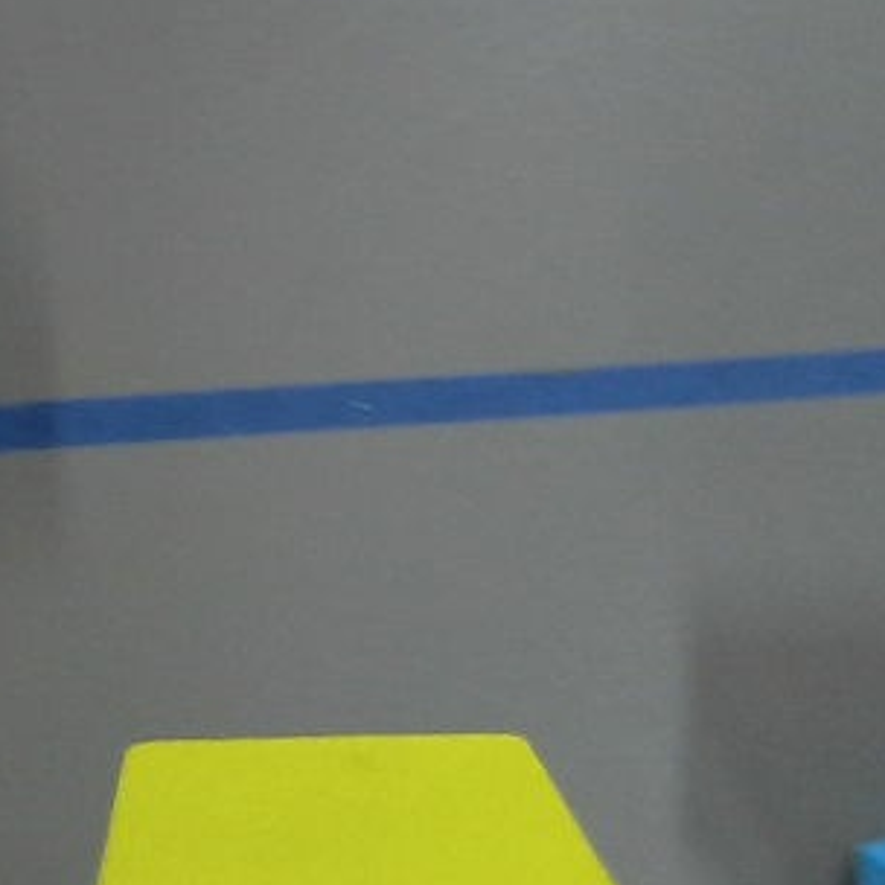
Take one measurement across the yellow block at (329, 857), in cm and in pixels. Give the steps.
Actual size ≈ 4.6 cm
Edge pixels: (106, 857), (595, 857)
Size in the image = 595 − 106 = 489 px
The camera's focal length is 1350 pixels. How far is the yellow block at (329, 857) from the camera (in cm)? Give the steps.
Depth = focal length × actual size / size in the image = 1350 × 4.6 / 489 = 12.7 cm
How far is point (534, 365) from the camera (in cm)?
30.1
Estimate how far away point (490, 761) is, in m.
0.15
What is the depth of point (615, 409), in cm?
30.3
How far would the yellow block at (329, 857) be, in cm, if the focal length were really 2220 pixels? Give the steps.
Depth = focal length × actual size / size in the image = 2220 × 4.6 / 489 = 20.9 cm
